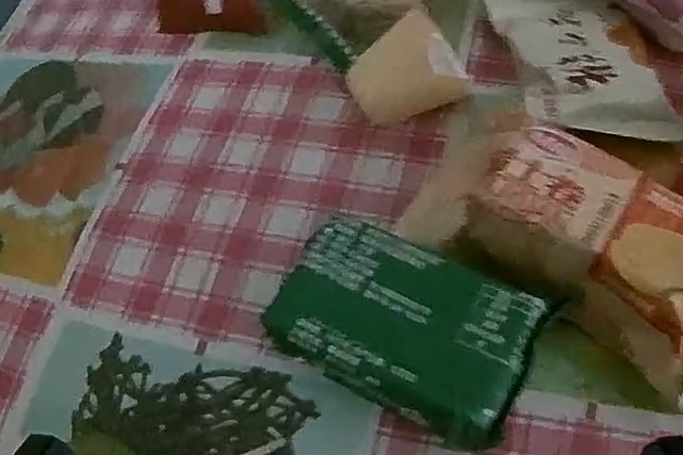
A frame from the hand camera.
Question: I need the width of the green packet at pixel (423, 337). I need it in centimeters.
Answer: 4.4 cm.

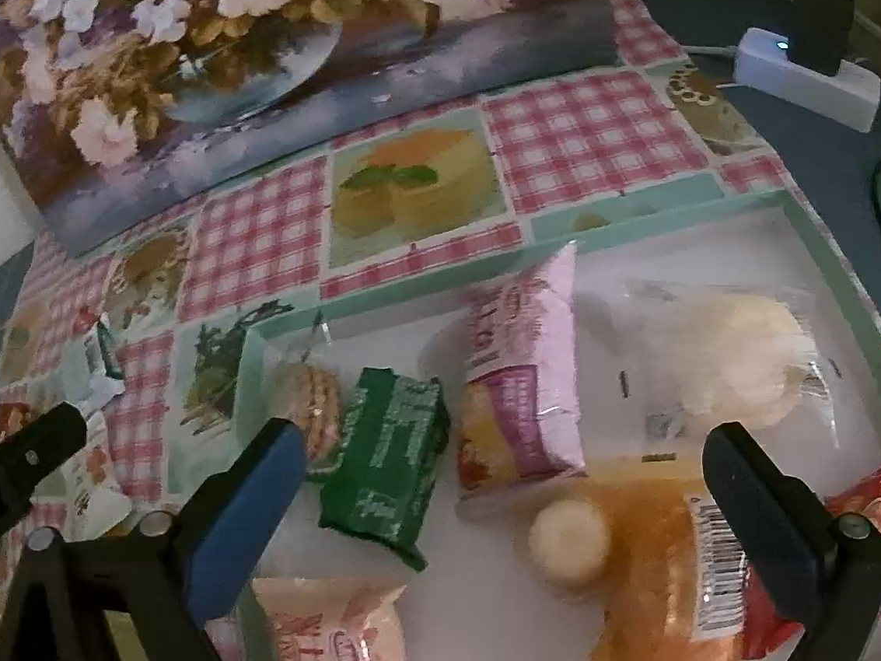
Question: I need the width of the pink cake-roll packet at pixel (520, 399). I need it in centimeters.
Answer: 4.3 cm.

